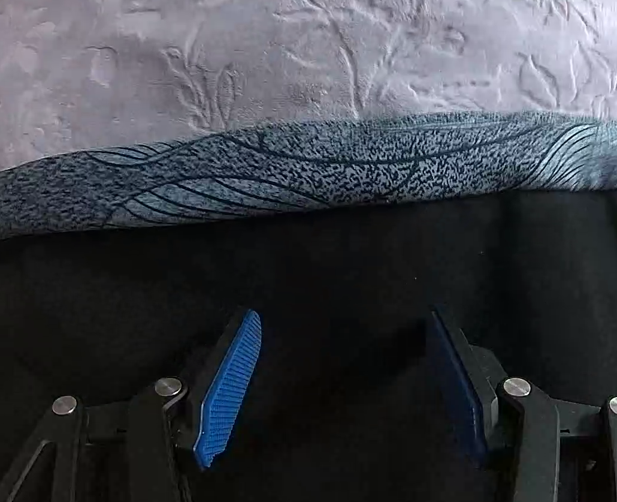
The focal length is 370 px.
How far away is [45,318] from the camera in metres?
0.139

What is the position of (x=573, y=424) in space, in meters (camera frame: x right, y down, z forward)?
(0.058, 0.041, 0.060)

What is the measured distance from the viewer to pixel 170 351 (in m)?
0.132

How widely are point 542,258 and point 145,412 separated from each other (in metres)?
0.153

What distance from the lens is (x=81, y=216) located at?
14.4 centimetres

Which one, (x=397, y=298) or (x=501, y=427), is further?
(x=397, y=298)

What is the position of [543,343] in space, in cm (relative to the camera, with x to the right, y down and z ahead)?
(9.3, 4.0, 12.3)

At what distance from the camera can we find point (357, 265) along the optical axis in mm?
141

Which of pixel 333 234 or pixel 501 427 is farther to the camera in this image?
pixel 333 234

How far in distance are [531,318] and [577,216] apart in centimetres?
5.9

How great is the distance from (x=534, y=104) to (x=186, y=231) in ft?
0.533

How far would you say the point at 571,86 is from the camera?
0.427 ft

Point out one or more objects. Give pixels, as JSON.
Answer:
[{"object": "soft lilac blanket", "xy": [340, 8]}]

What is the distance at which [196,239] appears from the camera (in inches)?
5.79

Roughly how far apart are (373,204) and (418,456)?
0.101 meters

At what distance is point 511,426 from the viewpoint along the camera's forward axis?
0.064 metres

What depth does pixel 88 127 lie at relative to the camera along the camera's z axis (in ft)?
0.453
